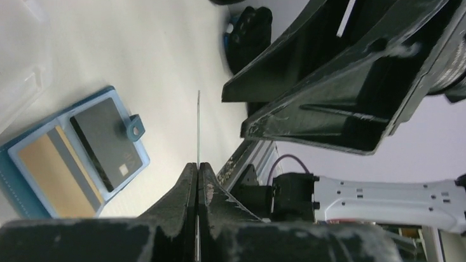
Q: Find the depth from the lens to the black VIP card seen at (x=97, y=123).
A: About 0.274 m
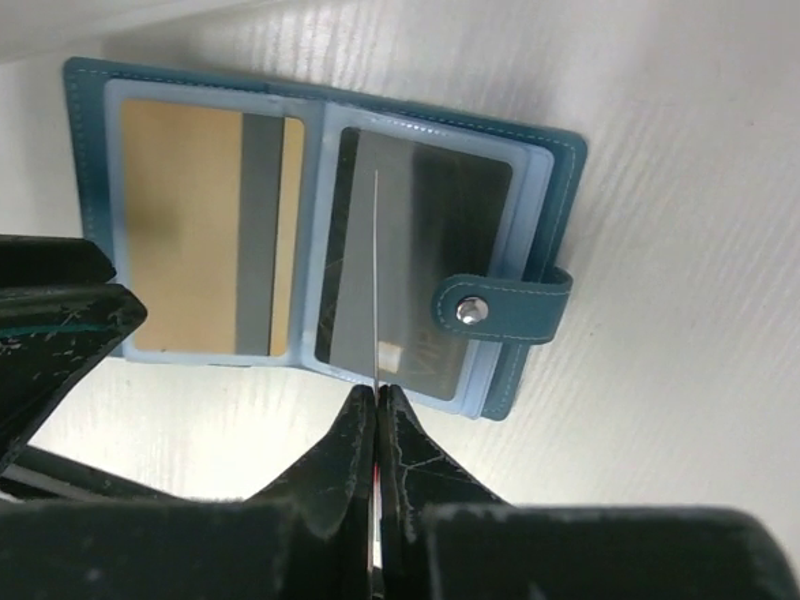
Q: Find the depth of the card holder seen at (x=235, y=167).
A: About 0.184 m
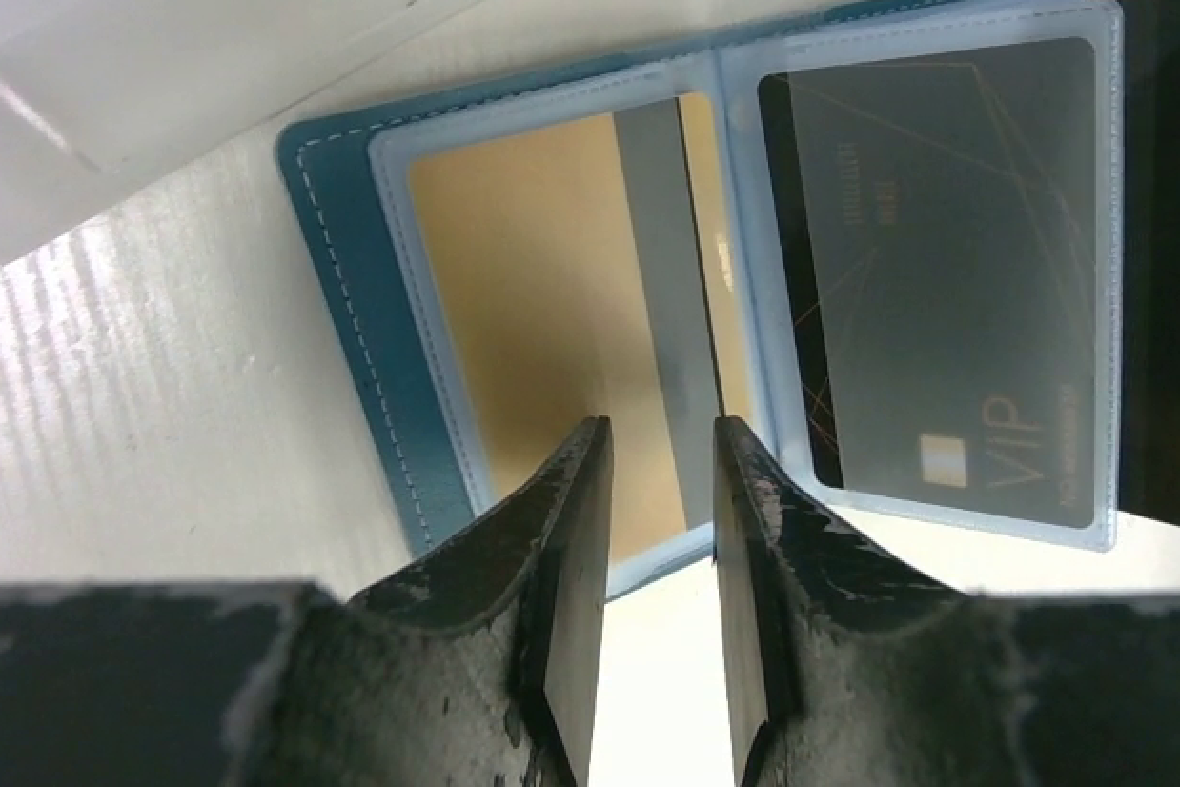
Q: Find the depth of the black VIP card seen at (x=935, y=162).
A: About 0.133 m
